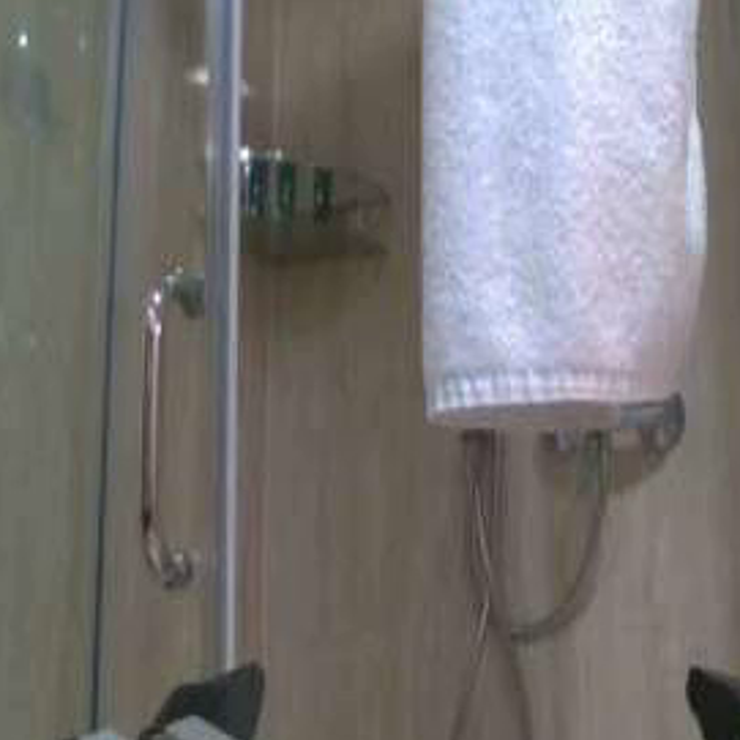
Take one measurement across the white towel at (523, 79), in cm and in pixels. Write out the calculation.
Actual span ≈ 15.5 cm
Endpoints: (424, 79), (694, 79)
Span in pixels = 694 - 424 = 270 px
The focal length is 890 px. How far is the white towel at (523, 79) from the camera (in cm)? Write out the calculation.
Depth = focal length * actual span / span in pixels = 890 * 15.5 / 270 = 51.1 cm
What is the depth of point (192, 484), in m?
0.55
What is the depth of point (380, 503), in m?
1.36
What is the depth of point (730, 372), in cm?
118.6
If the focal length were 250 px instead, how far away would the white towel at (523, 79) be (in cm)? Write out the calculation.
Depth = focal length * actual span / span in pixels = 250 * 15.5 / 270 = 14.4 cm
